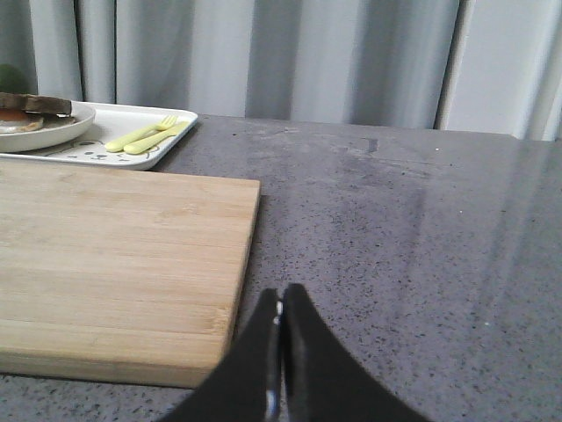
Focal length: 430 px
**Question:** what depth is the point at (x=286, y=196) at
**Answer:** 17.0 inches

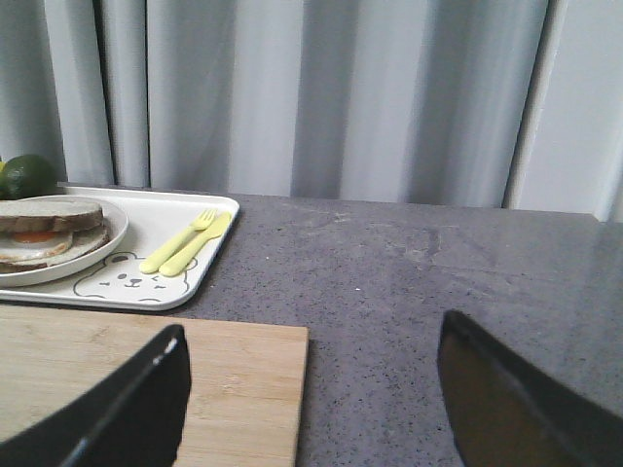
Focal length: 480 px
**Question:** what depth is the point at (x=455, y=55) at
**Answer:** 26.5 inches

